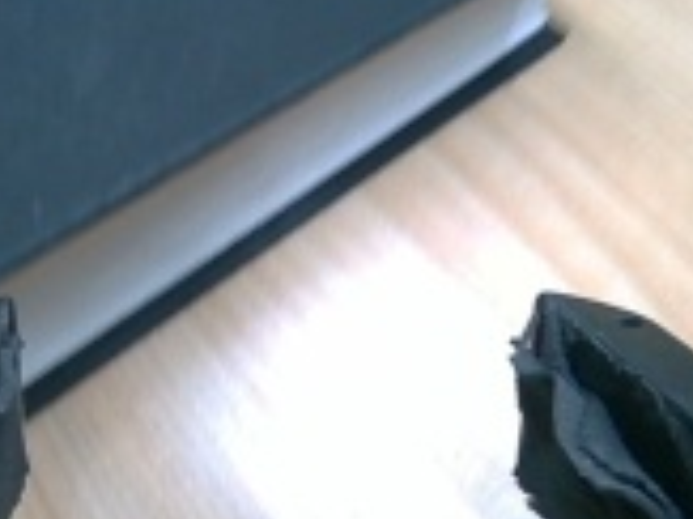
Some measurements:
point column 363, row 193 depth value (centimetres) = 17.1
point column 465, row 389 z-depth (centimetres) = 15.3
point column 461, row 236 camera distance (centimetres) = 17.1
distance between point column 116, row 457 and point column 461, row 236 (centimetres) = 7.5
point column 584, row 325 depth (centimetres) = 9.4
